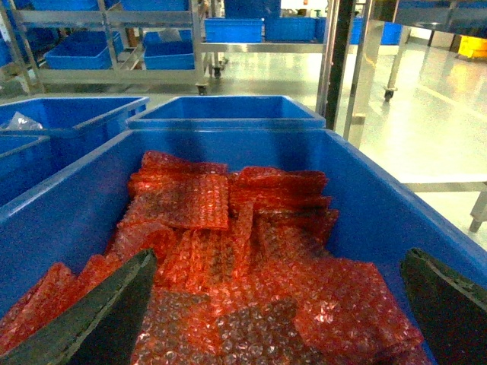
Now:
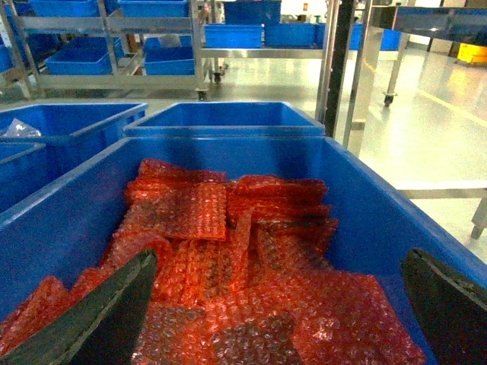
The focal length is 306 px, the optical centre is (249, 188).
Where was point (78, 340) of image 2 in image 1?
on the gripper
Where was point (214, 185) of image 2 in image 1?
[216, 176]
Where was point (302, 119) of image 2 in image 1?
[303, 112]
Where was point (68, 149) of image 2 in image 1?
[70, 141]
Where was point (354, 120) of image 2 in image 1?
[354, 114]
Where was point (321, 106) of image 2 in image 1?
[321, 100]
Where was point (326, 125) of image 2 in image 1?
[327, 119]
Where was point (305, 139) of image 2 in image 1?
[306, 131]
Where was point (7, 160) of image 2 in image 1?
[12, 151]
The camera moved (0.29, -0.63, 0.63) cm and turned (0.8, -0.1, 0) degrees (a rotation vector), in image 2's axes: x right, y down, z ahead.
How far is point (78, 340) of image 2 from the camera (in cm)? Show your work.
Same point in image 1: it moves with the camera, so can't triangulate
Estimated depth ≈ 6.1 cm
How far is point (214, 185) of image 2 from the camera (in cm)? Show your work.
Same point in image 1: (216, 176)
Lens distortion: small
Corrected for the turn = (216, 176) rotated by (-0.8, 0.1, 0) degrees = (217, 180)
Disparity in y = 180 - 185 = -5 px, too small to triangulate
Estimated depth ≈ 45.8 cm
